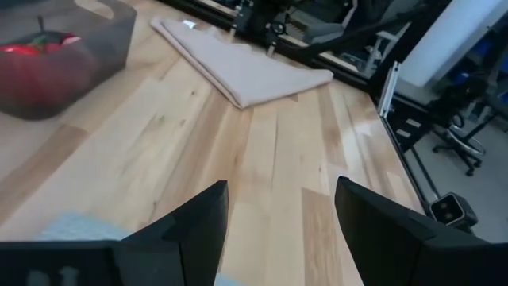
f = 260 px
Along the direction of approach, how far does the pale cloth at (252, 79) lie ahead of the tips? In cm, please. 42.1 centimeters.
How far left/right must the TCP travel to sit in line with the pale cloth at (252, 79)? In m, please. Left: 0.019 meters.
